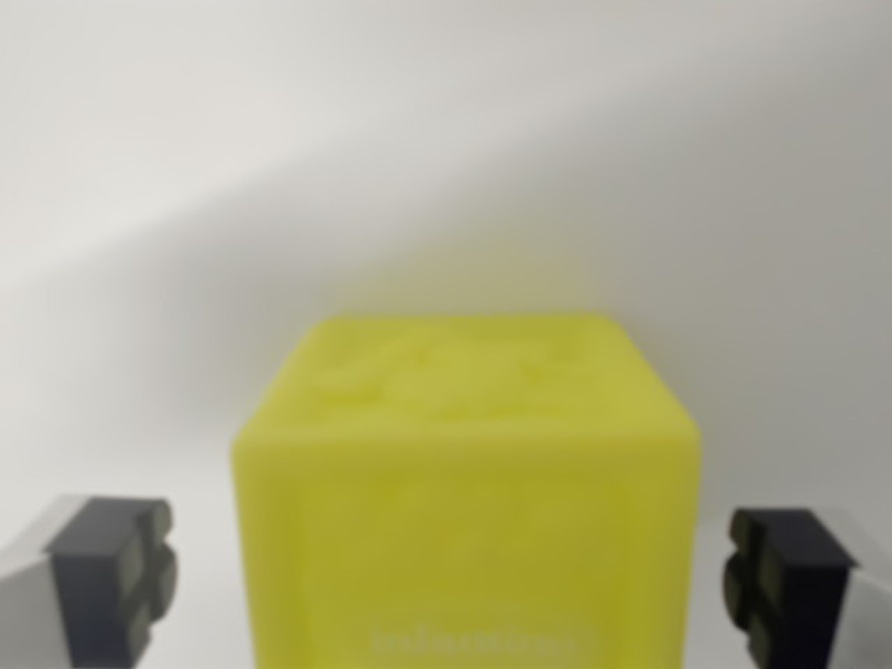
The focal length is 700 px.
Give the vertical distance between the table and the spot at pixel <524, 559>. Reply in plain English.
Its height is 53 millimetres.
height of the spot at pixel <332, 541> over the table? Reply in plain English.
It's 53 millimetres up.
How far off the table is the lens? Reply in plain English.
The camera is at 127 millimetres.
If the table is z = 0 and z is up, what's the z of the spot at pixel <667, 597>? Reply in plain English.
It's 53 millimetres up.
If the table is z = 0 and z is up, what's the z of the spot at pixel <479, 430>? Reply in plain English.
It's 49 millimetres up.
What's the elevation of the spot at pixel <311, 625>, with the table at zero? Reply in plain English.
It's 53 millimetres up.
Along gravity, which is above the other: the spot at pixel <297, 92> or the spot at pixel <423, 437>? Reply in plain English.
The spot at pixel <423, 437> is higher.
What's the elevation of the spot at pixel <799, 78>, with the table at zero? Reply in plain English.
Its height is 0 millimetres.
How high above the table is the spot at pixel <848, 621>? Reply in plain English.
Its height is 51 millimetres.
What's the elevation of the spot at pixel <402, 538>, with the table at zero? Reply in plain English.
It's 53 millimetres up.
